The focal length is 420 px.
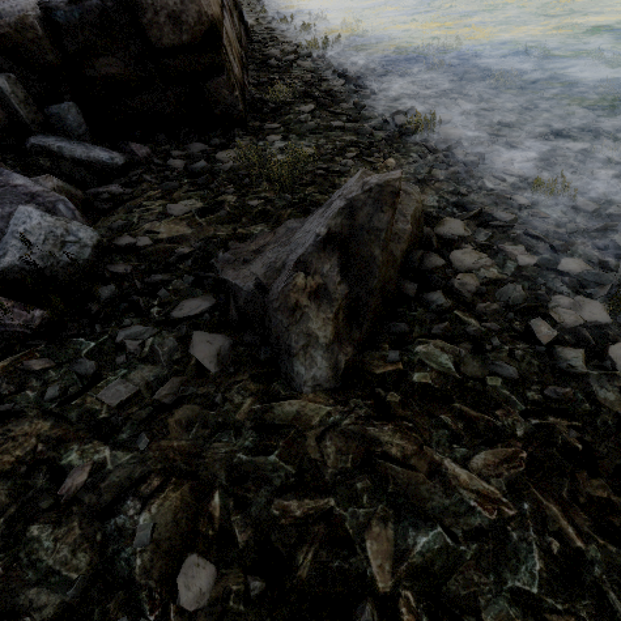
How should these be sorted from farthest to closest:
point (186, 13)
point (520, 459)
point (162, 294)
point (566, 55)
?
point (566, 55) > point (186, 13) > point (162, 294) > point (520, 459)

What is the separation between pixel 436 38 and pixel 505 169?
6286 millimetres

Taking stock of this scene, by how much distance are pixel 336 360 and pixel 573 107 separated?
15.2 feet

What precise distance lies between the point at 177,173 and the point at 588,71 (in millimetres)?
5993

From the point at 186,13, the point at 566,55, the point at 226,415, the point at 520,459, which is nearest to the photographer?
the point at 520,459

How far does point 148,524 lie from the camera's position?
129cm

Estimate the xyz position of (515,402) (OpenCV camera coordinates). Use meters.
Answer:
(0.81, 0.36, 1.57)

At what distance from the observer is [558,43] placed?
6.81 meters

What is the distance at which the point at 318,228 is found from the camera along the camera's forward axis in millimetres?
1858

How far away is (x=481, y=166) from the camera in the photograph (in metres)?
3.28

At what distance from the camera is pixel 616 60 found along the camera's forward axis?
580 centimetres

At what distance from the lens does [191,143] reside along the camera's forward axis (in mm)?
3721

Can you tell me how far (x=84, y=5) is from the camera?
10.6 feet

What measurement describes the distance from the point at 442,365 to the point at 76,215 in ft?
7.09

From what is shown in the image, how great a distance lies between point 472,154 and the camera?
11.2ft

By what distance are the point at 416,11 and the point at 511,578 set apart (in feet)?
42.4

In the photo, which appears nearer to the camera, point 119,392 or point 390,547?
point 390,547

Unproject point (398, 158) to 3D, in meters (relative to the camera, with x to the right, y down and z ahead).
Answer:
(0.74, -1.27, 3.43)

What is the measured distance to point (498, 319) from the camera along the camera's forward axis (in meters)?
1.93

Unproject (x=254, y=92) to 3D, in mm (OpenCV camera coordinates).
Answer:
(-622, -2498, 4834)

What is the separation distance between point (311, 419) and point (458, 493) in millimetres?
560

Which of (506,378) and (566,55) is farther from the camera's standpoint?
(566,55)

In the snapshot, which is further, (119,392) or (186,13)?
(186,13)
